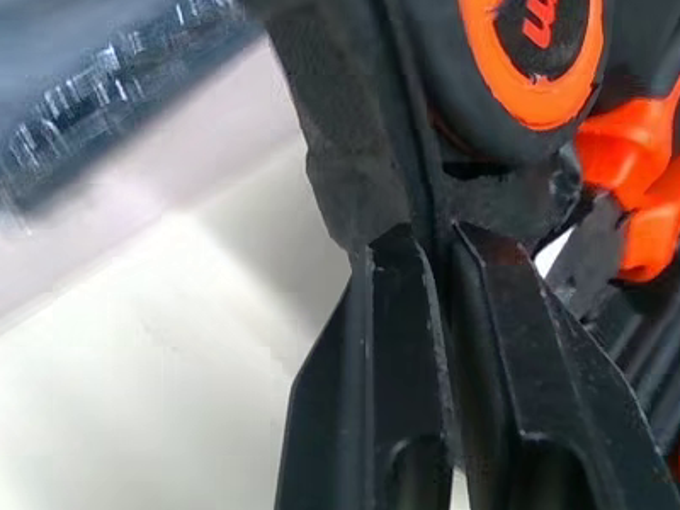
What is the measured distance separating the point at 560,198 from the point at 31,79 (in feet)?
0.74

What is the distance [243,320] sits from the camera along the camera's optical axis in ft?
0.66

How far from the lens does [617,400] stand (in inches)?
2.47

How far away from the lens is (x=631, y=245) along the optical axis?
148 millimetres

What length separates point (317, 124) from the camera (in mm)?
96

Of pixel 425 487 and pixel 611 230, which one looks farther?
pixel 611 230

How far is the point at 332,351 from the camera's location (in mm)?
67

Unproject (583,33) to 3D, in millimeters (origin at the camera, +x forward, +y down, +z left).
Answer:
(106, -36, -40)

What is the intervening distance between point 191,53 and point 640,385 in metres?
0.22

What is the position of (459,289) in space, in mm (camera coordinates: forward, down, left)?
(78, 4, -14)

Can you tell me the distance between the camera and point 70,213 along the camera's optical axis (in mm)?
249

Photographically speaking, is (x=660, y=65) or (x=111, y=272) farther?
(x=111, y=272)

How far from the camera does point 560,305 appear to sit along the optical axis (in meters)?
0.07

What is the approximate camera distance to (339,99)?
0.09 meters

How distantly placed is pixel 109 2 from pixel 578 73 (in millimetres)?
256

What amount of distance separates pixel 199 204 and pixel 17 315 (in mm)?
68

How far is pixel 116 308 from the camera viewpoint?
8.32 inches

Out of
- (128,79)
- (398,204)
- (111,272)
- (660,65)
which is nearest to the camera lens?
(398,204)

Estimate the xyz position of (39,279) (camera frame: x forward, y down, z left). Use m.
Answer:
(0.226, 0.008, 0.098)

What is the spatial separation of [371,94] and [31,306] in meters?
0.17

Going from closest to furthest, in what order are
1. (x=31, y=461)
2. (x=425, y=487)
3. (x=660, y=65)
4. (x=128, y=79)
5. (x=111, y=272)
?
(x=425, y=487)
(x=660, y=65)
(x=31, y=461)
(x=111, y=272)
(x=128, y=79)

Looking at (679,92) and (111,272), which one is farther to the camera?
(111,272)

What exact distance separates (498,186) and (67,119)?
0.20m
